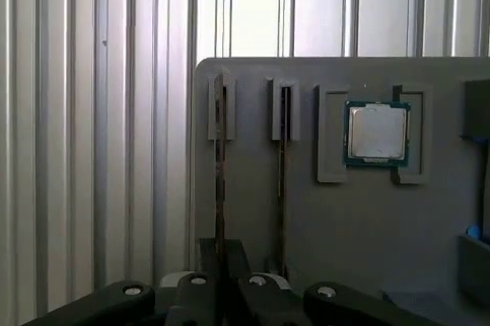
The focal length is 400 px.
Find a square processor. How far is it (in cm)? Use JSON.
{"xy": [375, 141], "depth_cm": 23.0}
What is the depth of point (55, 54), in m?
0.26
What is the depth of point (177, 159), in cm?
25.7
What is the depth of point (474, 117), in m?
0.23
